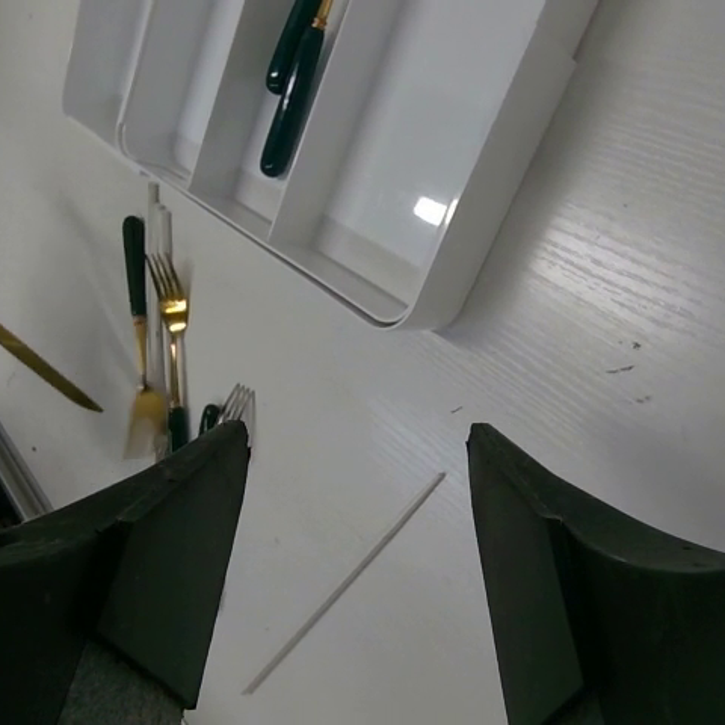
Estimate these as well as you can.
1. Gripper's trailing side when heading for the gold fork at pixel (172, 301), camera view: right or left?
Right
2. To nudge the gold fork at pixel (172, 301) with the gripper, which way should the gripper head, left or right, from the camera's view?
Left
